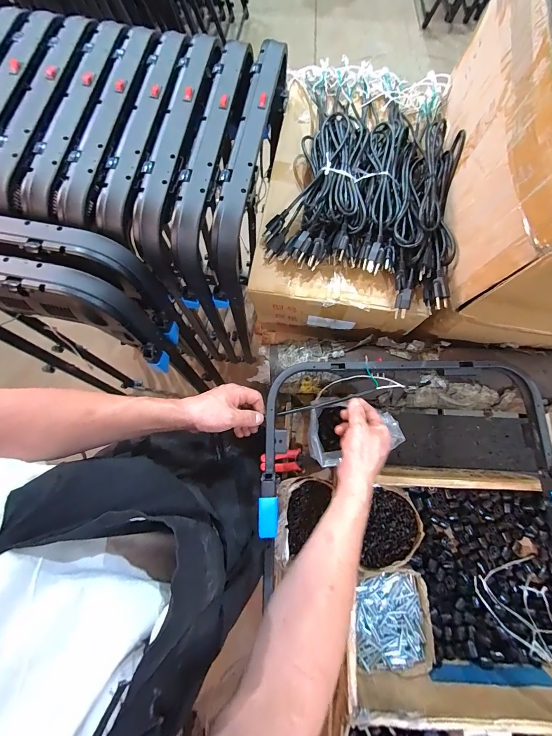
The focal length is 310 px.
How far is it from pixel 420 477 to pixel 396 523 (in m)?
0.145

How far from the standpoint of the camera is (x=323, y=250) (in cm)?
53.8

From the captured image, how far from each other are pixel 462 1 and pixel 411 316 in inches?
101.08

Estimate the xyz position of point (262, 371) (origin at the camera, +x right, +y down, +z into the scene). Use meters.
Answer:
(-0.020, -0.006, 0.646)

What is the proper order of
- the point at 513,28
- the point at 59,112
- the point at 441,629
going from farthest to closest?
the point at 441,629 → the point at 59,112 → the point at 513,28

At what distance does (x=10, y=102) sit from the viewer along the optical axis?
52.2cm

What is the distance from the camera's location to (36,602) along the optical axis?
260 mm

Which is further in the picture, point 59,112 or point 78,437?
point 59,112

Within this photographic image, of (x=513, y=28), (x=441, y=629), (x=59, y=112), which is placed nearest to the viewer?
(x=513, y=28)

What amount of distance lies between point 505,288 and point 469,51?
0.489 m

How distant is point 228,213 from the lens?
466 millimetres

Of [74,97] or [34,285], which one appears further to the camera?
[74,97]

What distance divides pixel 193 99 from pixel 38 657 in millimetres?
693

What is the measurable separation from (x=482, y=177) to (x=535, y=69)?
4.93 inches

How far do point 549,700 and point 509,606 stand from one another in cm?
12.3

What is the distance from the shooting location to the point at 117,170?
1.606ft

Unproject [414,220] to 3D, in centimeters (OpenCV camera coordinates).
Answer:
(24.8, -26.6, 49.8)

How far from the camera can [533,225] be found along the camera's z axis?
32.1 centimetres

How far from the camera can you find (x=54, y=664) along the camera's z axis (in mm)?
243

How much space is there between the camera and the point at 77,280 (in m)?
0.467

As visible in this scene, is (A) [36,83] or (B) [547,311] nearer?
(B) [547,311]

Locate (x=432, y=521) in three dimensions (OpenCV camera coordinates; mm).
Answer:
(349, 319, 705)

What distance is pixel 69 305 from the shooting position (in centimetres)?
49.9
